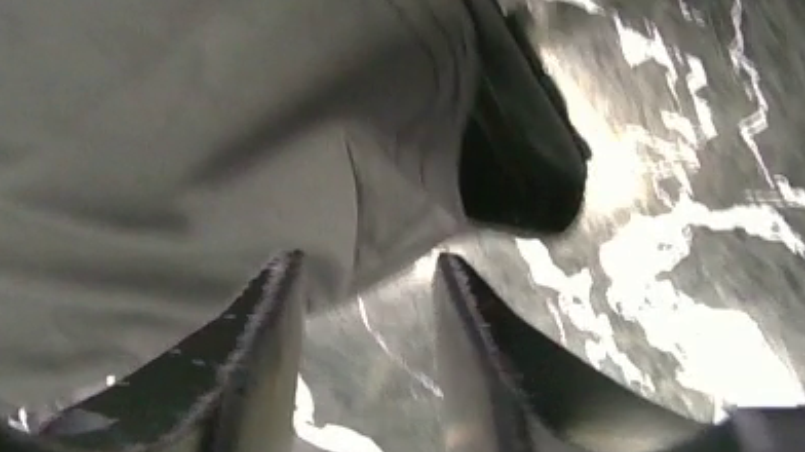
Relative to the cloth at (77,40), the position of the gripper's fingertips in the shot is lower.
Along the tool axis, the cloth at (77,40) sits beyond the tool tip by 3 in.
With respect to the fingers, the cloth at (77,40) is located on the left.
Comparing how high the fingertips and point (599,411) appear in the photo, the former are higher.
